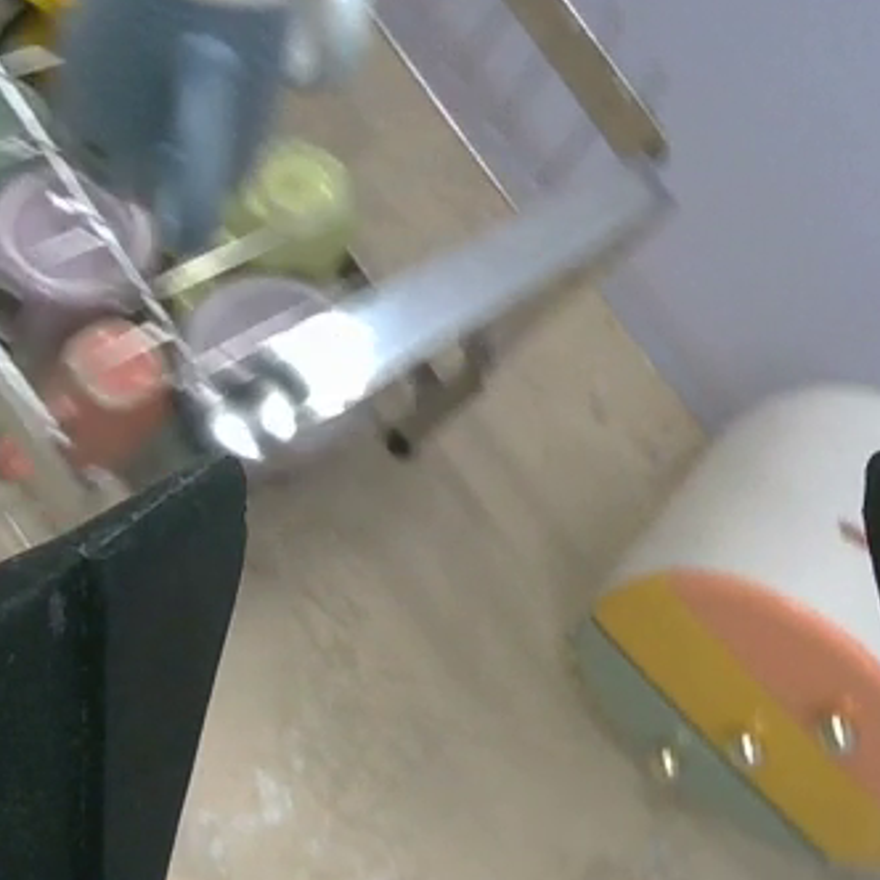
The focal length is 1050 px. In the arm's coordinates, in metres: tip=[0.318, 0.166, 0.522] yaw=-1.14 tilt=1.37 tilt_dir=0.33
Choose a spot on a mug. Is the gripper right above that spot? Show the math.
Mug: at (176, 30)
Going straight down, the gripper lands at: (136, 758)
Offset right in the image ≈ -0.061 m, ignoring height (the point only appears right of the landing spot because of the viewpoint)
Offset up in the image ≈ 0.141 m
Image right, in the arm's axes = (cos(yaw), sin(yaw)) = (cos(-1.14), sin(-1.14)) = (0.418, -0.909)
Image up, in the arm's axes = (-sin(yaw), cos(yaw)) = (0.909, 0.418)
Move = offset right · image right + offset up · image up = -0.061 · (0.418, -0.909) + 0.141 · (0.909, 0.418) = (0.103, 0.114) m
New position = tip + move = (0.318, 0.166) + (0.103, 0.114) = (0.421, 0.280) m
Length of the move = √(0.103² + 0.114²) = 0.154 m
Lined up (within 0.02 m)? 0.154 ≥ 0.02, so no
